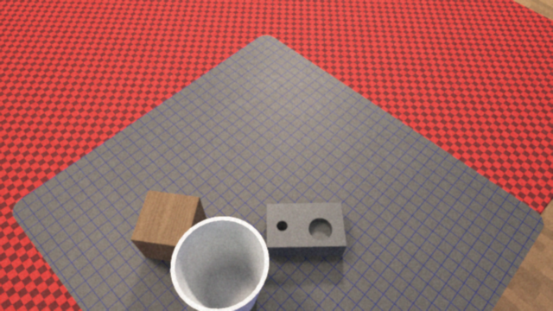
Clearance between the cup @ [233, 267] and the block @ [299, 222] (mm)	19 mm
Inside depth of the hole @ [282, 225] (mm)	18 mm
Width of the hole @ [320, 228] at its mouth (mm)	24 mm
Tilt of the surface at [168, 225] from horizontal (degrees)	0°
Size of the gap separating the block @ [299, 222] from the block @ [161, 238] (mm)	65 mm
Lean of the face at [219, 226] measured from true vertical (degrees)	7°
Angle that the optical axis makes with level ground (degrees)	57°
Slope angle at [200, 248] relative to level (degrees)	83°
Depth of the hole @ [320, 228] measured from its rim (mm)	10 mm
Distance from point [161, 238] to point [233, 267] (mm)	81 mm
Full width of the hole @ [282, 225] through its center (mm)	11 mm
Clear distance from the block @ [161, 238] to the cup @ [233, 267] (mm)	13 mm
